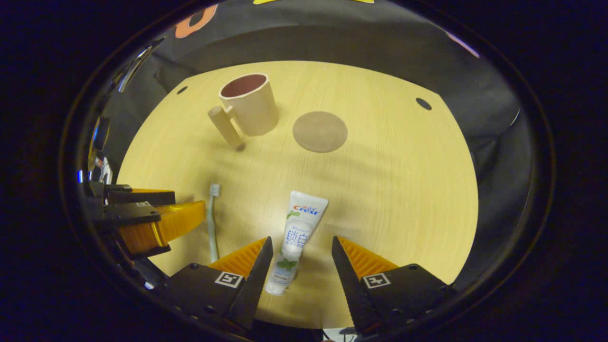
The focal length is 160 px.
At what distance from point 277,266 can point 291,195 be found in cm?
10.5

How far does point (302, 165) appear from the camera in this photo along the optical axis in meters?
0.22

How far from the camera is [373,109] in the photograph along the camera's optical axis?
0.910ft

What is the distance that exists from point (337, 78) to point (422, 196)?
1.260ft

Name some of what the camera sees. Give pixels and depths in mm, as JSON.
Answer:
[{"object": "toothpaste", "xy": [295, 237], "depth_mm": 167}, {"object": "toothbrush", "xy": [211, 224], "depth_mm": 184}]

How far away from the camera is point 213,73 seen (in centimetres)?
39.8

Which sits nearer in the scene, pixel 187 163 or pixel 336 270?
pixel 336 270

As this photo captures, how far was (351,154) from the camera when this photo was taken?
9.06 inches

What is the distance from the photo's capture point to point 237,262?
9.1 cm

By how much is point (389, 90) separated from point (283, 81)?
293mm

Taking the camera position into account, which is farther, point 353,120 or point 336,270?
point 353,120

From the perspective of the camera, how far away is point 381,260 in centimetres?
9.1

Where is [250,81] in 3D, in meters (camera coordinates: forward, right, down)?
(0.193, -0.090, -0.174)

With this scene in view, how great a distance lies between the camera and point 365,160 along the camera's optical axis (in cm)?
22.6

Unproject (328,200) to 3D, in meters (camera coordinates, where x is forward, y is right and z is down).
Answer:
(0.202, 0.031, 0.038)

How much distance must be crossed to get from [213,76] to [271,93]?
0.47 m

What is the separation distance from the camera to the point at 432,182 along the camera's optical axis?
209 millimetres

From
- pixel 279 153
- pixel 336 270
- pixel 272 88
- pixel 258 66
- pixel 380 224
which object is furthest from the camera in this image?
pixel 258 66
